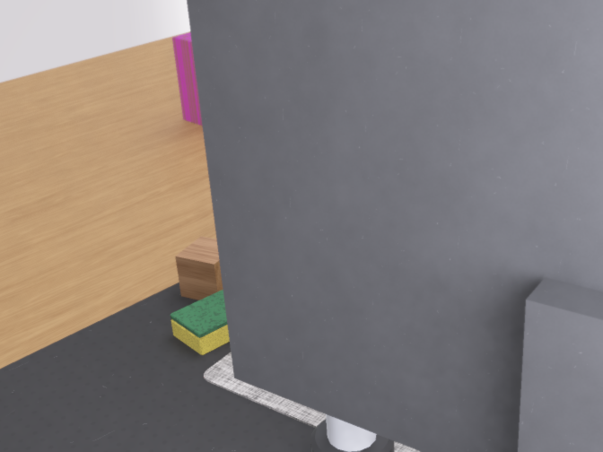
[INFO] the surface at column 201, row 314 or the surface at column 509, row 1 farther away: The surface at column 201, row 314.
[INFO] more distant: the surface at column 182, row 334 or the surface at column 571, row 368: The surface at column 182, row 334.
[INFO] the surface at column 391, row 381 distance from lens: 21 inches.
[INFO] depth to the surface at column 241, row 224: 22 inches.
